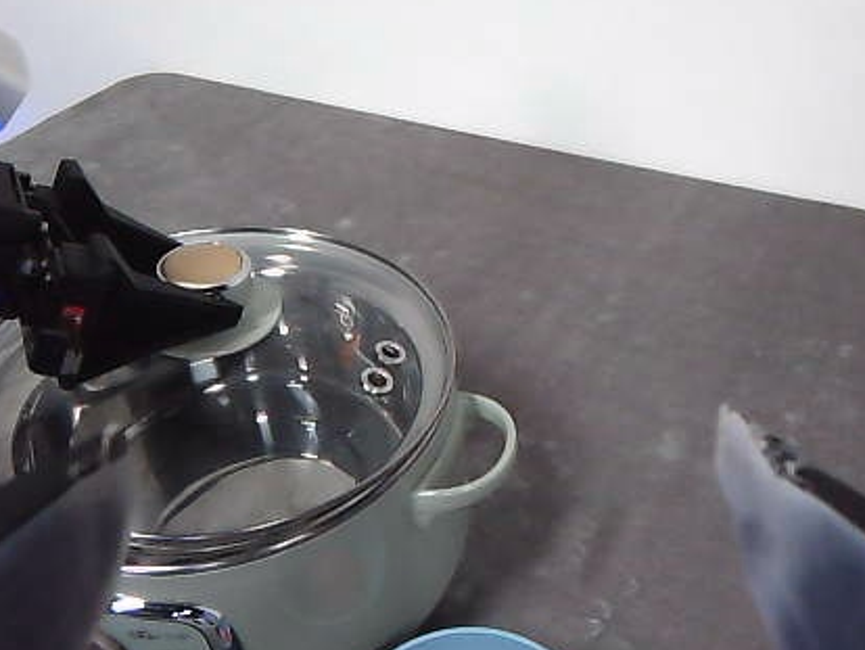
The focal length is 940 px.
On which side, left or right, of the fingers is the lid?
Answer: left
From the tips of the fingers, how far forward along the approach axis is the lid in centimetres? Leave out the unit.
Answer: 37.1
